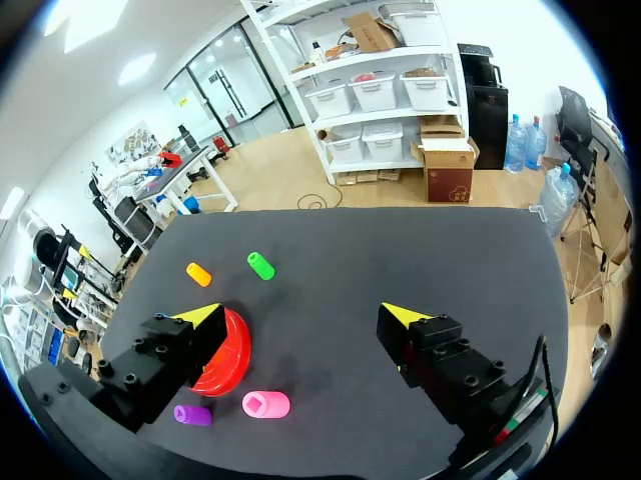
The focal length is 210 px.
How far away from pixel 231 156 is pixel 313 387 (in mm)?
4162

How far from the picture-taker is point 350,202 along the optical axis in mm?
1582

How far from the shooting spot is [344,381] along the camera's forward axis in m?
0.214

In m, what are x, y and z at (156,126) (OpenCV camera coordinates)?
(-3.514, -2.485, 3.495)

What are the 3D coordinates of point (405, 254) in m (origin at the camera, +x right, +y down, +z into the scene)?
(0.150, 0.033, 0.305)

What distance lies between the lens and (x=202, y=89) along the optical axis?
10.960 feet

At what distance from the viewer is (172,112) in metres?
3.754

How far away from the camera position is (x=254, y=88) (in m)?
3.378

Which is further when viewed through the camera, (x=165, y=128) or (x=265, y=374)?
(x=165, y=128)

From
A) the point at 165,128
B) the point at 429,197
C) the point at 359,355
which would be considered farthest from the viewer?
the point at 165,128

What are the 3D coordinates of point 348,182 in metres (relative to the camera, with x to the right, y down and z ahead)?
(0.327, -0.425, 1.708)

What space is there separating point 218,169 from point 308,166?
2.099m

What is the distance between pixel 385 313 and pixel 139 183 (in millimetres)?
3213

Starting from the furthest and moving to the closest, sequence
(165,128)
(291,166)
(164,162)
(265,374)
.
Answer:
(165,128) → (291,166) → (164,162) → (265,374)

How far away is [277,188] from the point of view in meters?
2.134

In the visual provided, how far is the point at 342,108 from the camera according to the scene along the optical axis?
1391mm

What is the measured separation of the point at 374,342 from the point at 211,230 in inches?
20.47

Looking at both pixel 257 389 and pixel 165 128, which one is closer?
pixel 257 389

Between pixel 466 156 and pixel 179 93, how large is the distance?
17.696ft

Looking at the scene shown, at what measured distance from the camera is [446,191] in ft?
3.944

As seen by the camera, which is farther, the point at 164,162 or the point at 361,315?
the point at 164,162

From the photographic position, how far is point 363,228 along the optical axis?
37.3cm

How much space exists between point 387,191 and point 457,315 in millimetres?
1423
